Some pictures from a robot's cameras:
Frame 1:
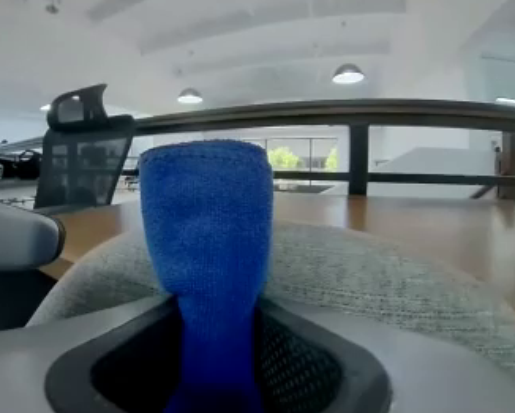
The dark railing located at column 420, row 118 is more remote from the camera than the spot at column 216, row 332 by 0.54 m.
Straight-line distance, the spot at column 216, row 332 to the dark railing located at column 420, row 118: 0.81 m.
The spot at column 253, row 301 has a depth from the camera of 0.10 m.
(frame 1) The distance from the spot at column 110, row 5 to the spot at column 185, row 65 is 2.24 m.
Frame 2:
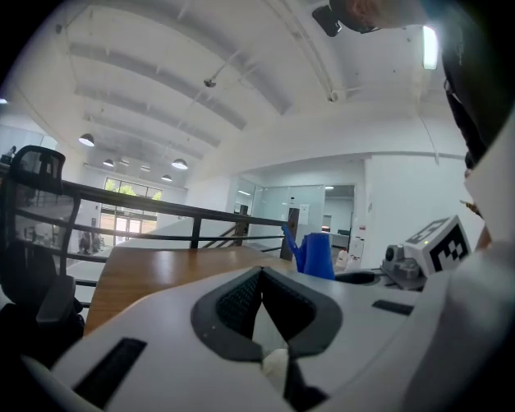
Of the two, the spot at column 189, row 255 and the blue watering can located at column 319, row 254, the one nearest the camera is the blue watering can located at column 319, row 254.
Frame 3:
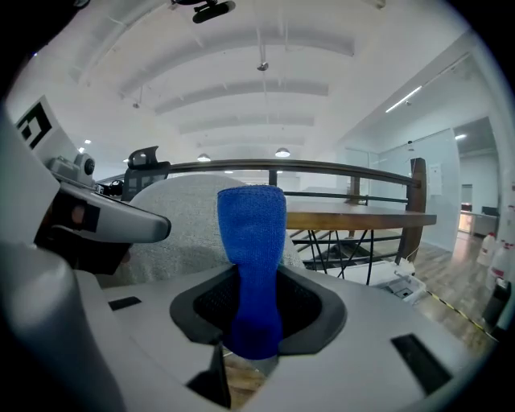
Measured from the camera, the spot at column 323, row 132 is 3.11 m away.
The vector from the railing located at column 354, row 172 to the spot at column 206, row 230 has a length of 1.03 m.
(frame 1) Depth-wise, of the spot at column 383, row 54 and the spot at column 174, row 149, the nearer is the spot at column 174, row 149.
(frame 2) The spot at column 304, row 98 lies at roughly 2.08 m from the camera.
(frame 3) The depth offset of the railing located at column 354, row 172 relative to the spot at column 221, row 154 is -5.00 m.
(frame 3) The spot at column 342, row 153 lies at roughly 3.00 m from the camera.
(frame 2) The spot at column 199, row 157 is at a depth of 5.10 m.
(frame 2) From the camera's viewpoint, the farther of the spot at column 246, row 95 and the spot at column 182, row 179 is the spot at column 182, row 179.
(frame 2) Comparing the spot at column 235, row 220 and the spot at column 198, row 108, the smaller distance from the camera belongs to the spot at column 235, row 220.
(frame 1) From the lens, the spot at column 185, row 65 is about 4.81 m away.
